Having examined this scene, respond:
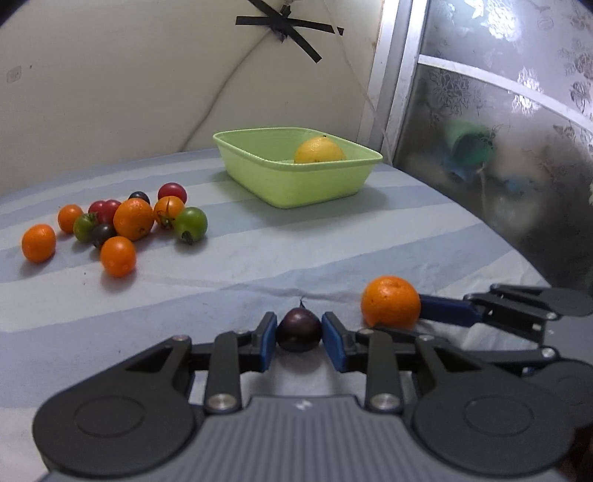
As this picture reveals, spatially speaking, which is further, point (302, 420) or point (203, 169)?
point (203, 169)

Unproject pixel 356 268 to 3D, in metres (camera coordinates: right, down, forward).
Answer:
(0.043, 0.011, 0.220)

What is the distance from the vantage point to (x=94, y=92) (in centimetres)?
29.2

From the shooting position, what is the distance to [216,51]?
364 millimetres

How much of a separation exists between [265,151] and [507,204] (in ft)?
1.495

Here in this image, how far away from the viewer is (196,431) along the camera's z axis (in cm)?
4.8

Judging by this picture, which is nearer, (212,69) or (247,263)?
(247,263)

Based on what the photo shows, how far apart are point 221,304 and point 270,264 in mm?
53

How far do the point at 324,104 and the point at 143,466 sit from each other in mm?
628

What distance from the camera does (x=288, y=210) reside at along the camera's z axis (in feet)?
0.919

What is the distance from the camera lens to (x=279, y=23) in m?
0.371

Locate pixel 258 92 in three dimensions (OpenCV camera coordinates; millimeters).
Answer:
(-82, -306, 454)

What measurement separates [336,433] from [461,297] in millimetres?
208

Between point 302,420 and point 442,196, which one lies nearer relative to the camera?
point 302,420

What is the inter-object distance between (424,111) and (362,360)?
60.2 centimetres

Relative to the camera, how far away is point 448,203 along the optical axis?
374 millimetres

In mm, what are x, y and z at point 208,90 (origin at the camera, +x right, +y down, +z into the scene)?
(-164, -290, 404)

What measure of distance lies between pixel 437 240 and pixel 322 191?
137mm

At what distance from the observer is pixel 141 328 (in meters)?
0.145

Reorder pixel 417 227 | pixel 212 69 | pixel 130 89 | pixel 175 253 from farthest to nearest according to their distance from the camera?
1. pixel 212 69
2. pixel 130 89
3. pixel 417 227
4. pixel 175 253

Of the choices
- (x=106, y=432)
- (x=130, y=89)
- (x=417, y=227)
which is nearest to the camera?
(x=106, y=432)

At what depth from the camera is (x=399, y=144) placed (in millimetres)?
605

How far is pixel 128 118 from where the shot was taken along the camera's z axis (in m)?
0.356
